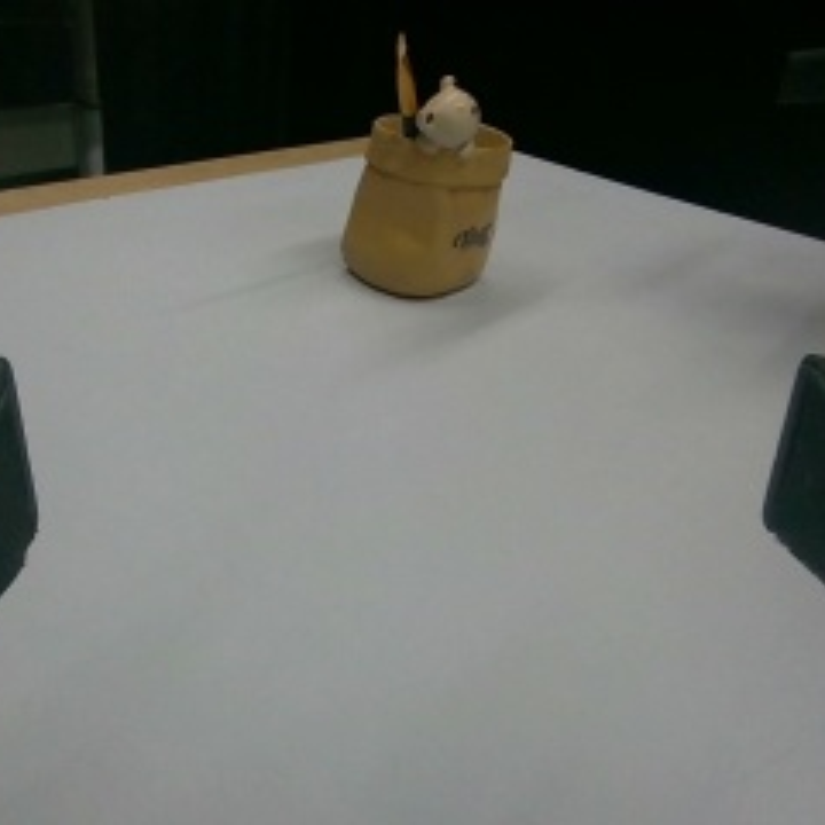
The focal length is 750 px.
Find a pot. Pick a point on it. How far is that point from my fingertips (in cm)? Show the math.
Where the fingertips would meet: pixel (380, 380), depth ≈ 10.8 cm
Pot: pixel (427, 201), depth ≈ 37.0 cm
Ahead = object depth - fingertip depth = 37.0 - 10.8 = 26.2 cm
Right of the fingertips ≈ 3.5 cm
Down from the fingertips ≈ -10.0 cm
Straight-line distance = √(ahead² + right² + down²) = √(26.2² + 3.5² + (-10.0)²) = 28.3 cm
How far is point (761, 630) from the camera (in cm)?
22.5
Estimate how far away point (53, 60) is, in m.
1.55
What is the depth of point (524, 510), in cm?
26.0
